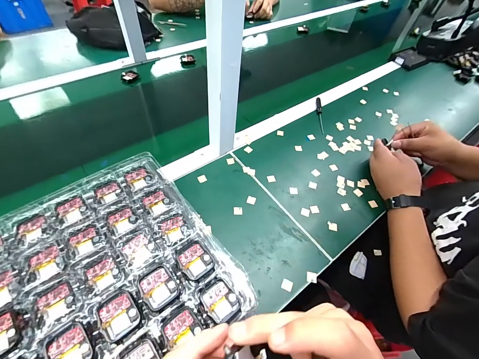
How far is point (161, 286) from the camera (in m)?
0.277
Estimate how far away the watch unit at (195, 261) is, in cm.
30.2
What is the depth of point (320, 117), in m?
0.633
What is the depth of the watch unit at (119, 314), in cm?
26.0
